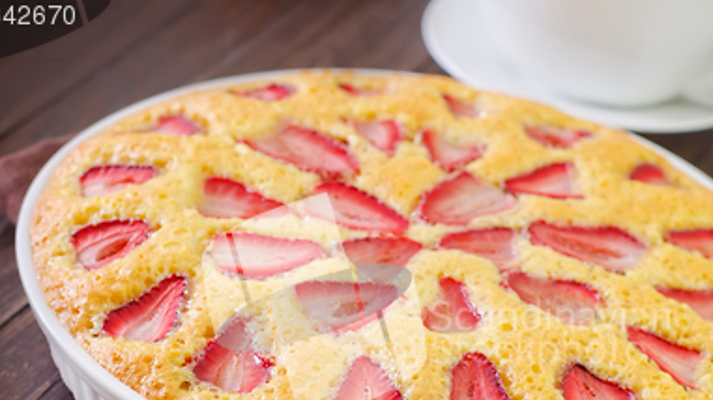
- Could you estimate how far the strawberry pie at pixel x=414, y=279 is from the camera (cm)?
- approximately 43.6 centimetres
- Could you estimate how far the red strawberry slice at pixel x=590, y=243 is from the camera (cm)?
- approximately 46.9 centimetres
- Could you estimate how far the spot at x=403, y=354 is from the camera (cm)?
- approximately 41.0 centimetres
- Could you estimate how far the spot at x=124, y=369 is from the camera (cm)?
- approximately 39.6 centimetres
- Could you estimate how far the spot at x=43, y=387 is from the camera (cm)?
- approximately 43.3 centimetres
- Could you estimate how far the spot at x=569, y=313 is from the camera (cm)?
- approximately 44.0 centimetres
